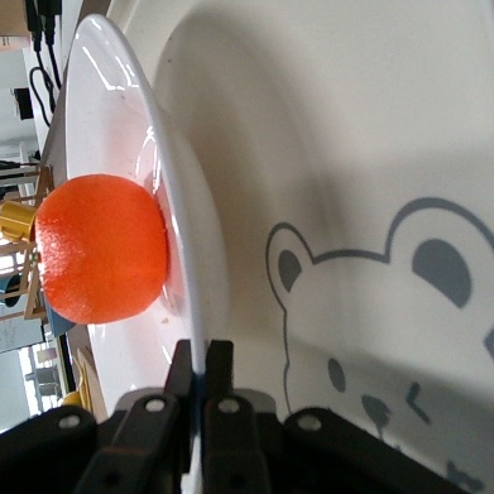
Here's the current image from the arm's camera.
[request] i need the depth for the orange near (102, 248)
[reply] 0.209 meters
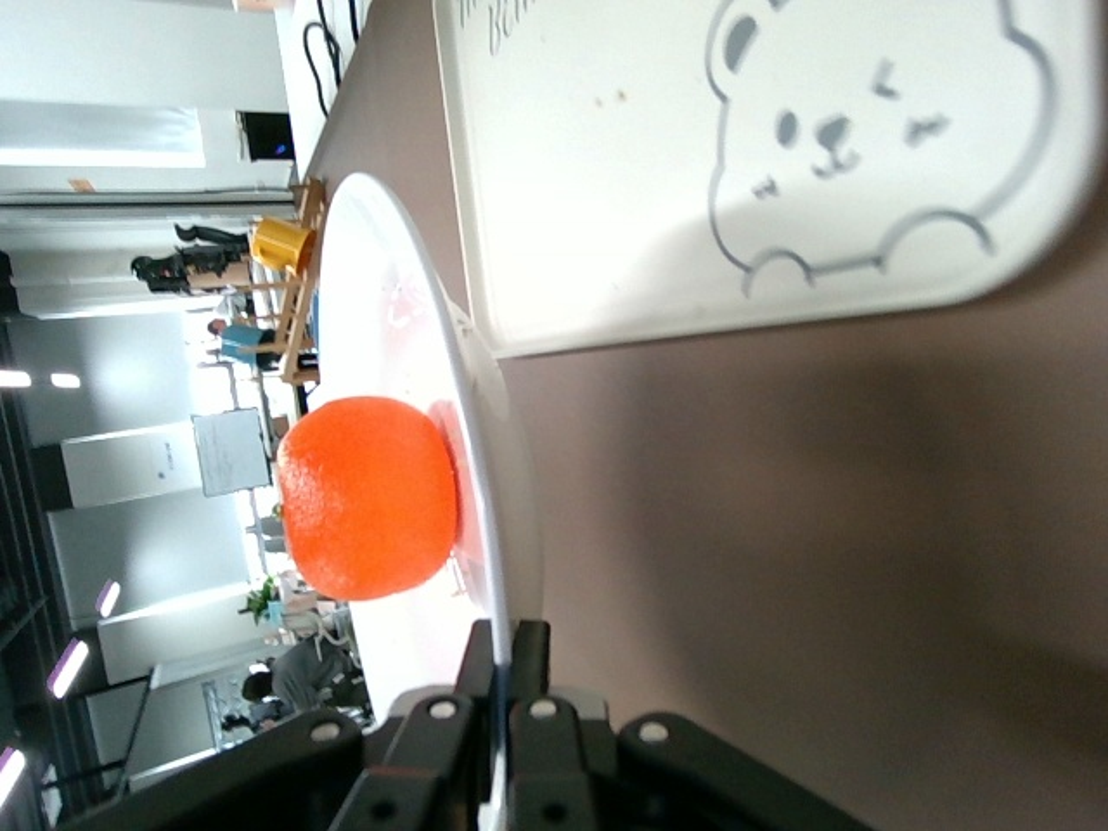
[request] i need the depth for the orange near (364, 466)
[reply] 0.210 meters
